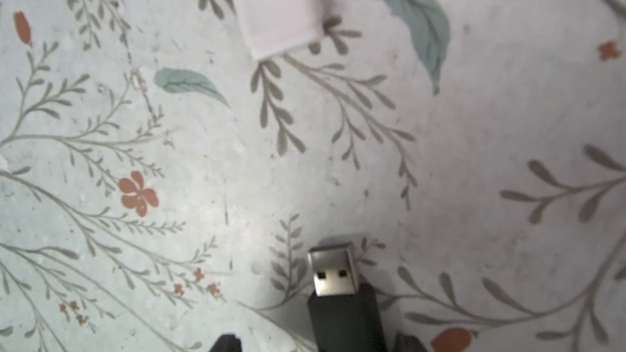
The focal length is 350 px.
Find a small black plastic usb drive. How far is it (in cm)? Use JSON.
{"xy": [344, 302], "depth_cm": 9.5}
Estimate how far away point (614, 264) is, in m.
0.081
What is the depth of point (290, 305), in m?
0.106
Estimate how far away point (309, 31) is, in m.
0.082
